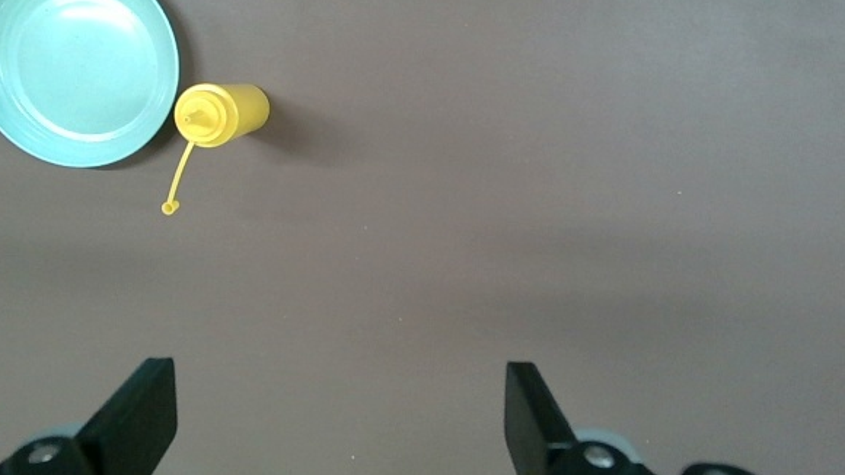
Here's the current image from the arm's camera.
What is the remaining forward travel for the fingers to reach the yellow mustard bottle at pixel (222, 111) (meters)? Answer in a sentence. In the gripper's forward direction, the gap from the tips to the yellow mustard bottle at pixel (222, 111) measures 0.263 m.
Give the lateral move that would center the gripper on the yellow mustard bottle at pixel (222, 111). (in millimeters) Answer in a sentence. In the left-right direction, the yellow mustard bottle at pixel (222, 111) is displaced from the claw by 105 mm to the left.
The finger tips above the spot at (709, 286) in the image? No.
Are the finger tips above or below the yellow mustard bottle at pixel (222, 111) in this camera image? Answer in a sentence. In the camera image, the finger tips are below the yellow mustard bottle at pixel (222, 111).
